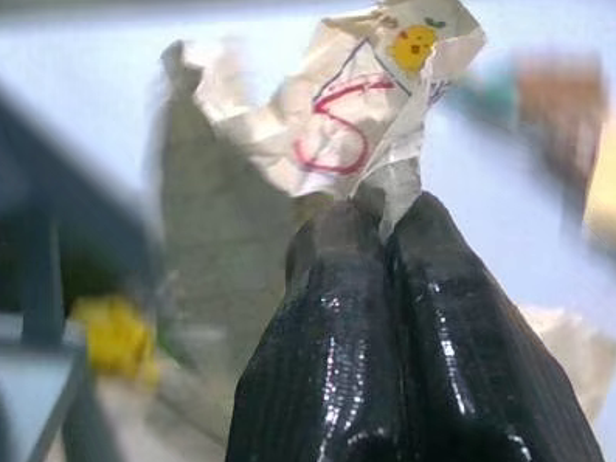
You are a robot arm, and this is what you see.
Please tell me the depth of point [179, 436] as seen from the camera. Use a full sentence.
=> Point [179, 436] lies at roughly 103.5 centimetres from the camera.
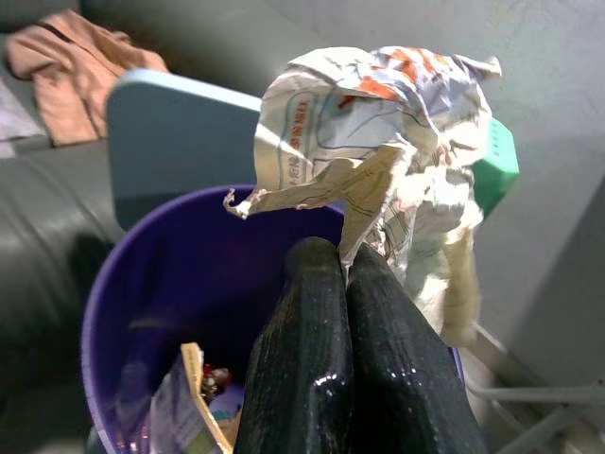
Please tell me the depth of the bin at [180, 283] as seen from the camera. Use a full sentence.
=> The bin at [180, 283] lies at roughly 39.5 centimetres from the camera.
